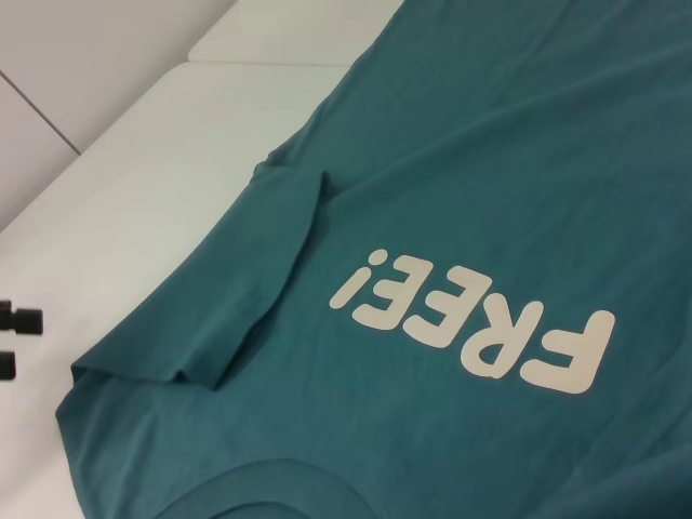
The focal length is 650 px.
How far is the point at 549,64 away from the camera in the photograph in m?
0.481

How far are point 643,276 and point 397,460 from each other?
0.507 ft

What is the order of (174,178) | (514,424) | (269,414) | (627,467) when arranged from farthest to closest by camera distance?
(174,178) → (269,414) → (514,424) → (627,467)

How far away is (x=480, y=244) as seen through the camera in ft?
1.311

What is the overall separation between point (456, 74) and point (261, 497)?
35.5 centimetres

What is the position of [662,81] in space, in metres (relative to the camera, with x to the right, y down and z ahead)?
(0.194, -0.113, 0.414)

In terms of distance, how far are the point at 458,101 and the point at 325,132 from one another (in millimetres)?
122

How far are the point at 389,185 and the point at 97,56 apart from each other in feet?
1.758

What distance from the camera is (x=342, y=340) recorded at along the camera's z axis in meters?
0.403

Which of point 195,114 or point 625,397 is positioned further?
point 195,114

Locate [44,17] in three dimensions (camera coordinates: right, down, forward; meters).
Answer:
(-0.364, -0.289, 0.783)

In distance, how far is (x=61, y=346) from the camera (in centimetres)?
55.5

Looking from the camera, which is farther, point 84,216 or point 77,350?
point 84,216

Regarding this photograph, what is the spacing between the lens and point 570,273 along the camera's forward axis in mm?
355

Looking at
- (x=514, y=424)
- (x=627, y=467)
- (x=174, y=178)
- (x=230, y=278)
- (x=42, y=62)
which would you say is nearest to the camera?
(x=627, y=467)

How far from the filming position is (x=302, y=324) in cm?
42.8

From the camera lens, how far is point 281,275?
1.524 ft

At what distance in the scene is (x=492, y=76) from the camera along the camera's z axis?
50.7cm

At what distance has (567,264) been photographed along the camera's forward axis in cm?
36.0

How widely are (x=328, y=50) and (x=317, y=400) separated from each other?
0.421 metres

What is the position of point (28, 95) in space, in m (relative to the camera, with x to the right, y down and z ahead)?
(-0.389, -0.200, 0.796)

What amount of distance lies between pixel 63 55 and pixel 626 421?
30.33 inches

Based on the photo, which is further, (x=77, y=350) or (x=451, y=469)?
(x=77, y=350)
